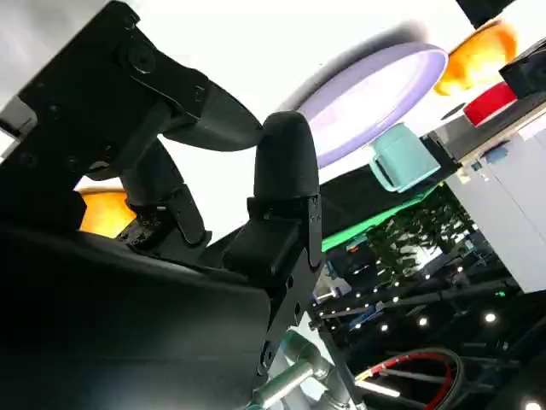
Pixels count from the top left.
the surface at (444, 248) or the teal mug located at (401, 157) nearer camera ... teal mug located at (401, 157)
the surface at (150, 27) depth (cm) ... 14.4
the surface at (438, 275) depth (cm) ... 414.8
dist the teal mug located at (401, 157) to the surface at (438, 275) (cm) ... 417.8
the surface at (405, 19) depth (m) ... 0.243
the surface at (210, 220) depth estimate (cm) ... 46.6
